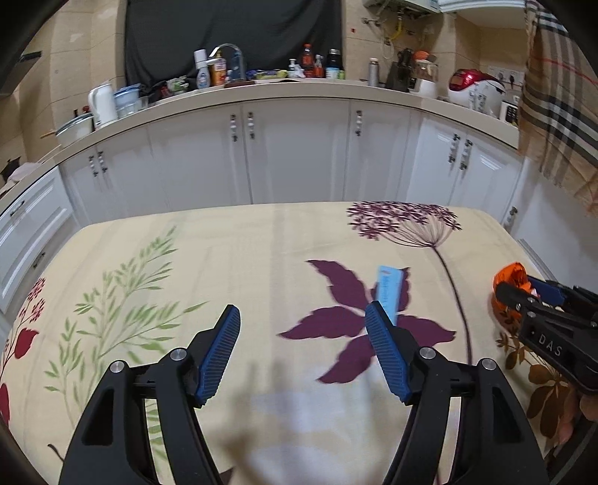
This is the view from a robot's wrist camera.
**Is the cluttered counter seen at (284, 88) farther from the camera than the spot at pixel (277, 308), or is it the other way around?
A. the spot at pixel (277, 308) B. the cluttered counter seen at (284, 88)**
B

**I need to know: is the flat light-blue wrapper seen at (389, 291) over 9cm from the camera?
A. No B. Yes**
B

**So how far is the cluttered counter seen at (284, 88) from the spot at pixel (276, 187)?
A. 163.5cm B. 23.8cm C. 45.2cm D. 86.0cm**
C

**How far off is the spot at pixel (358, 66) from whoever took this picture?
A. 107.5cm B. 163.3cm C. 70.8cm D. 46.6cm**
A

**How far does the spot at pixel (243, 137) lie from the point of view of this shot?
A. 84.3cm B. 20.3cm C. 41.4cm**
A

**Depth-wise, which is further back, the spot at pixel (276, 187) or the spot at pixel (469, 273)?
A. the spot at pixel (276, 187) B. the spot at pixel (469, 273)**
A

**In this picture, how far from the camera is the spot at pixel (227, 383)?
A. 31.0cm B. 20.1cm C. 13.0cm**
C

